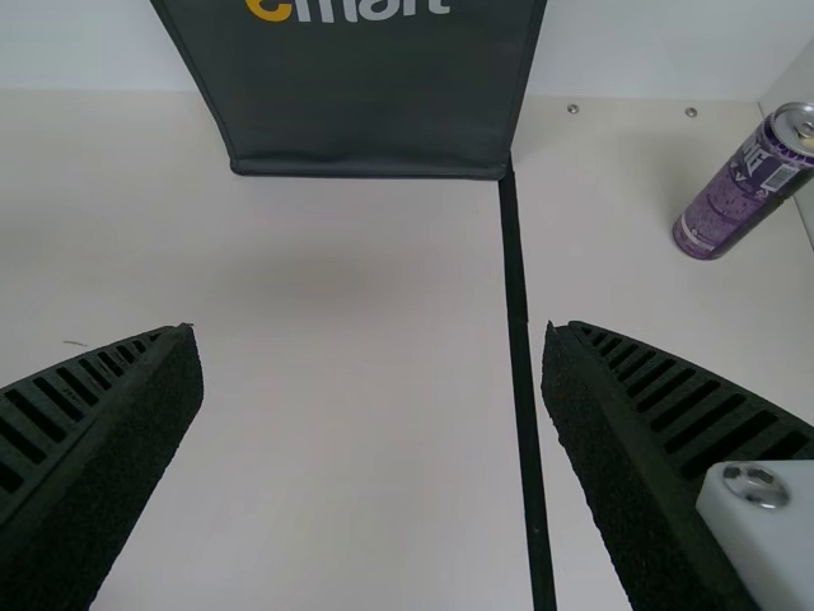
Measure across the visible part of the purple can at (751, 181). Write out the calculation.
True span ≈ 5.5 cm
Opposite edges: (729, 159), (777, 207)
Span in the image = sqrt((777 - 729)^2 + (207 - 159)^2) = 68 px
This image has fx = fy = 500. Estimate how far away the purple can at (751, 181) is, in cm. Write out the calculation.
Depth = focal length * true span / span in the image = 500 * 5.5 / 68 = 40.4 cm
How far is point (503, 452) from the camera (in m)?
0.416
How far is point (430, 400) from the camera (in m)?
0.434
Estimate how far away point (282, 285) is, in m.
0.478
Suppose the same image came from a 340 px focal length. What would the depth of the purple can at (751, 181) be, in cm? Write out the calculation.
Depth = focal length * true span / span in the image = 340 * 5.5 / 68 = 27.5 cm
